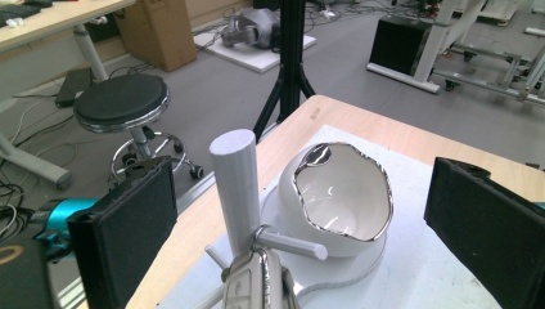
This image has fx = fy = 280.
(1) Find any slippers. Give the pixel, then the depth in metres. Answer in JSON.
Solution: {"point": null, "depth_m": null}
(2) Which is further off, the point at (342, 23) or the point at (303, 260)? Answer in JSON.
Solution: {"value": "point at (342, 23)"}
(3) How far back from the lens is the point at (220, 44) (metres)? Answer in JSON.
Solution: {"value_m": 2.272}
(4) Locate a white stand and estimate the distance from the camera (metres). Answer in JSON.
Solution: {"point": [234, 187], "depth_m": 0.122}
